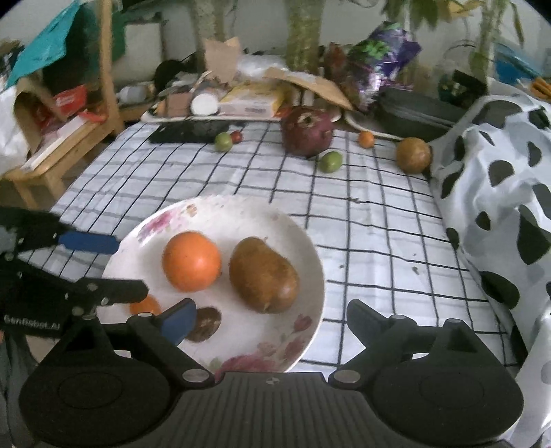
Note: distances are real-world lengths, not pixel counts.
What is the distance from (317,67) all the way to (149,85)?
2.280ft

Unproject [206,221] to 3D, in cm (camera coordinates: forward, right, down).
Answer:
(26.7, -7.0, -2.0)

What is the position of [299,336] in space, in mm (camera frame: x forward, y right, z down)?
(182, 19, 71)

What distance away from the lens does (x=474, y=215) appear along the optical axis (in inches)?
9.72

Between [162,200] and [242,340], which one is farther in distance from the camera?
[162,200]

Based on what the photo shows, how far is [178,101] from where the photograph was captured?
0.43m

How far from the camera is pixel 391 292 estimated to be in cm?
22.1

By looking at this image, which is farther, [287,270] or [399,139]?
[399,139]

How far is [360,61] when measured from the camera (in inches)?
14.84

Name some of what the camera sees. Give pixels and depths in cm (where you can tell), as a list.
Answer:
- white floral plate [307,243]: 22.3 cm
- brown oblong fruit [263,275]: 19.1 cm
- small dark fruit [205,324]: 17.9 cm
- small orange [145,305]

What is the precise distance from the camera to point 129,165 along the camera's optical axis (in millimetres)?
375

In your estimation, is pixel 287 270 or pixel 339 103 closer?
pixel 287 270

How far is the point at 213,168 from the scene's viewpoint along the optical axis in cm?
35.2

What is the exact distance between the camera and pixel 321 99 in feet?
1.54

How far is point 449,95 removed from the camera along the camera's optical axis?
40.7cm

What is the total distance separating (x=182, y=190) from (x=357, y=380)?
321 millimetres

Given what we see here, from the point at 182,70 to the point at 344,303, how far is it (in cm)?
92.9

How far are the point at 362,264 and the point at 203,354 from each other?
16.8 cm
